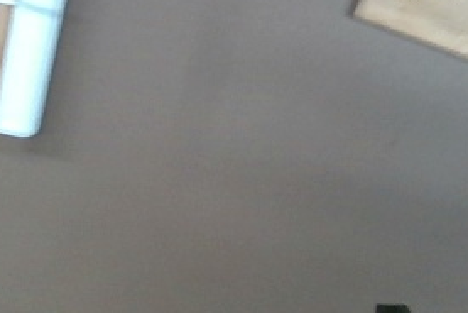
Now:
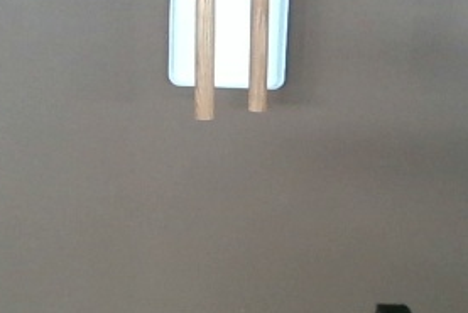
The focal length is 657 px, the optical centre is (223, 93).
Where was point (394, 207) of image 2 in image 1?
[132, 277]
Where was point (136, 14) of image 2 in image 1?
out of view
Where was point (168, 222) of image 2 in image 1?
out of view
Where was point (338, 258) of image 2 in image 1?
out of view
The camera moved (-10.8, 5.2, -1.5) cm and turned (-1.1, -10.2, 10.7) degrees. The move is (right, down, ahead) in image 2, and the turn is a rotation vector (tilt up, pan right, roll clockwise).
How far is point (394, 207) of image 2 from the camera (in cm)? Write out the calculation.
Match in image 1: (132, 277)
Lens distortion: small
Corrected for the turn = (132, 277) rotated by (1.1, 10.2, -10.7) degrees = (283, 265)
Parallax in x = 283 - 394 = -111 px
Pixels from centre = 283 - 223 = 60 px
Depth = (focal length * move right - pixels from centre * move ahead) / parallax = (657 * (-10.8) - 60 * (-1.5)) / (-111) = (-7095.6 - (-90)) / (-111) = -7005.6 / (-111) = 63.1 cm
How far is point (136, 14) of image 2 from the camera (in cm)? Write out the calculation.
Match in image 1: out of view, so can't triangulate
Estimated depth ≈ 60.0 cm
